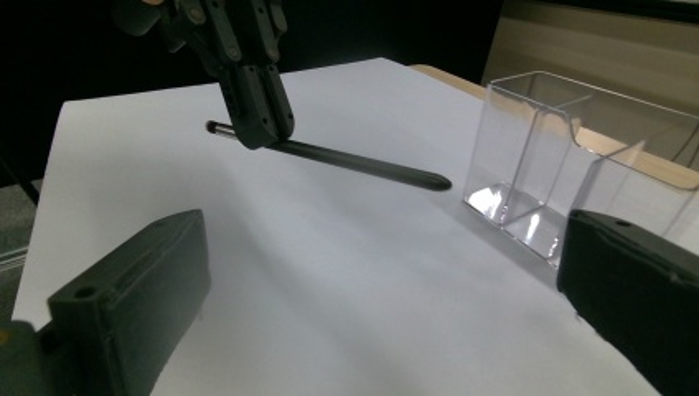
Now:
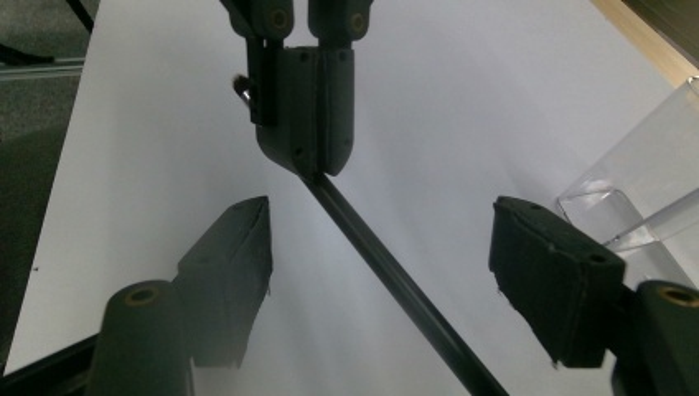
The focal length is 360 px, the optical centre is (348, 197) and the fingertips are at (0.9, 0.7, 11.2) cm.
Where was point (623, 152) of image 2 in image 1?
[485, 149]
